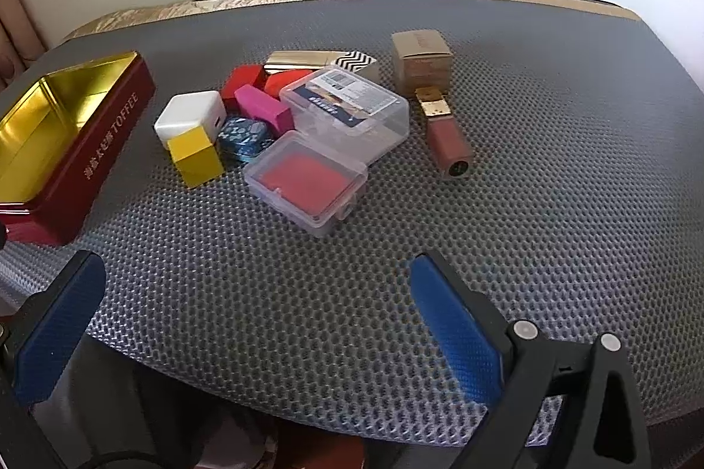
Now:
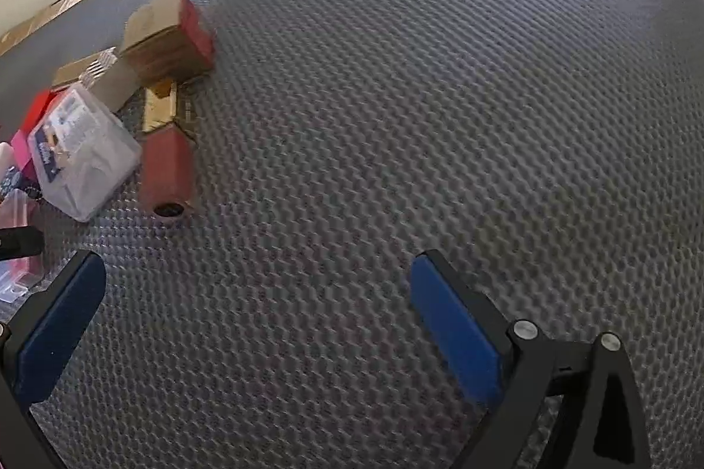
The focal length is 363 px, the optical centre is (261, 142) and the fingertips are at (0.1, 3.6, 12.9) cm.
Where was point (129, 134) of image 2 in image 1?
[408, 113]
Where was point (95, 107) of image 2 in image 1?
[379, 87]
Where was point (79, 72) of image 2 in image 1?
[325, 60]
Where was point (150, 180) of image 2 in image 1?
[447, 146]
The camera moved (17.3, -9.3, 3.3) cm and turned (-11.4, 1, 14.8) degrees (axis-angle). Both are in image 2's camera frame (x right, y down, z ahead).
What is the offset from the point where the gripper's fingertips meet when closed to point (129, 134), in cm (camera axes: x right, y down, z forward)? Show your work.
In image 1: (408, 113)
Lens distortion: small
Without the rotation = (408, 113) rotated by (11.4, -1, -14.8) degrees = (385, 1)
Disparity in x = 385 − 129 = 256 px
Pixels from centre = 385 − 261 = 124 px
Depth = (focal length × move right − pixels from centre × move ahead) / disparity = (363 × 17.3 − 124 × 3.3) / 256 = (6279.9 − 409.2) / 256 = 5870.7 / 256 = 22.9 cm
Right of the camera ≈ -8.8 cm
Down from the camera ≈ -0.5 cm
Offset = (right, down, depth) − fingertips = (-8.8, -0.5, 22.9) − (0.1, 3.6, 12.9) = (-8.9, -4.1, 10.0) cm
If I closed now, would that point be between the fingertips? no
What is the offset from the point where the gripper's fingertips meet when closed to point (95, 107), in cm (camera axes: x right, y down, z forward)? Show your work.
In image 1: (379, 87)
Lens distortion: too large to triangulate
Depth ≈ 21.5 cm
Right of the camera ≈ -10.7 cm
Down from the camera ≈ -2.2 cm
Offset = (right, down, depth) − fingertips = (-10.7, -2.2, 21.5) − (0.1, 3.6, 12.9) = (-10.8, -5.8, 8.6) cm
If I closed now, would that point be between the fingertips? no
